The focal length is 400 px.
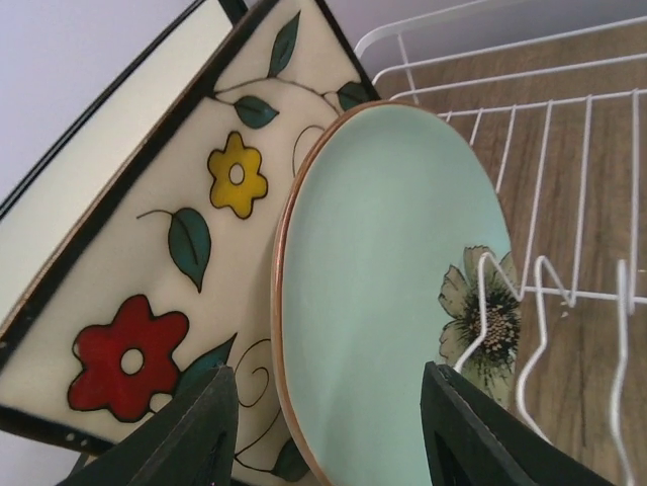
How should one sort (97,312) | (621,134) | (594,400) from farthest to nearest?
(621,134), (594,400), (97,312)

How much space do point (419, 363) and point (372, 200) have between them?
0.085 metres

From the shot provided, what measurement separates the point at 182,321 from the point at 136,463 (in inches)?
3.63

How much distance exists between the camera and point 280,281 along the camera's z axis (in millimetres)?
131

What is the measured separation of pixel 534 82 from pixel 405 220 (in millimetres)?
314

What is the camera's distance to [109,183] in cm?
12.0

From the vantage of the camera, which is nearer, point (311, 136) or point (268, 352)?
point (268, 352)

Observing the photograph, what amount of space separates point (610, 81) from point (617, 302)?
231mm

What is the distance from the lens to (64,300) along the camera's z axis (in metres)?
0.111

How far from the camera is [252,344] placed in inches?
6.76

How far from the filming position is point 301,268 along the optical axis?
142 millimetres

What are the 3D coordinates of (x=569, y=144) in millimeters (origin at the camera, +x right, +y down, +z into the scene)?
(213, -90, 345)

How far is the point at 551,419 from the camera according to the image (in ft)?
0.772

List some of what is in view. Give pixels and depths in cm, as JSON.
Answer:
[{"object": "floral plate", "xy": [202, 253], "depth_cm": 15.2}]

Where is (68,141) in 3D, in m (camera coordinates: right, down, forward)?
(-0.110, -0.045, 0.166)

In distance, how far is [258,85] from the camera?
16.8cm

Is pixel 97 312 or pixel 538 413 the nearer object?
pixel 97 312

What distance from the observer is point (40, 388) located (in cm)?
10.5
